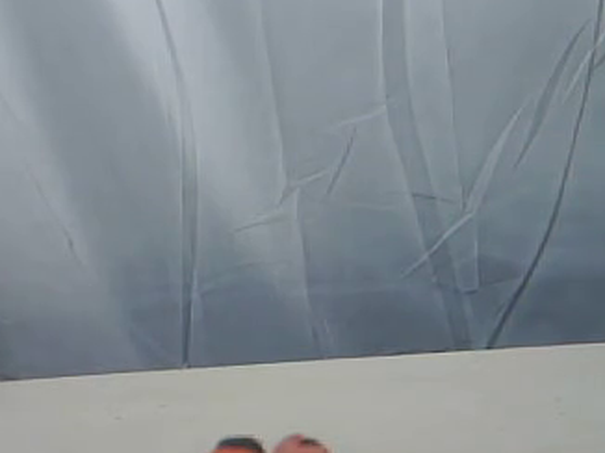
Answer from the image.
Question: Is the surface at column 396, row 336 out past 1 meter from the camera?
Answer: no

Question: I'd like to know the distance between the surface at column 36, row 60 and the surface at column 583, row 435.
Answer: A string stretched from the surface at column 36, row 60 to the surface at column 583, row 435 would measure 0.524 meters.

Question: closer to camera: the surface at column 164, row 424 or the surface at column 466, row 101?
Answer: Weighing the surface at column 164, row 424 against the surface at column 466, row 101 for camera distance, the nearer is the surface at column 164, row 424.

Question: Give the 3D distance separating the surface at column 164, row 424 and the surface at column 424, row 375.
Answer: Measured in 3D, the distance from the surface at column 164, row 424 to the surface at column 424, row 375 is 0.195 meters.

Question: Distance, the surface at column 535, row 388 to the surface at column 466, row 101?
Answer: The segment joining the surface at column 535, row 388 and the surface at column 466, row 101 has a length of 0.267 meters.

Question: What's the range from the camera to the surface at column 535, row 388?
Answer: The scene depth at the surface at column 535, row 388 is 0.646 meters.

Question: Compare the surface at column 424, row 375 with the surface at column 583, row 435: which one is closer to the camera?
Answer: Of the surface at column 424, row 375 and the surface at column 583, row 435, the one in front from the camera's view is the surface at column 583, row 435.

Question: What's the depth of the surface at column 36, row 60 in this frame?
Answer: The estimated depth of the surface at column 36, row 60 from the camera is 0.776 meters.

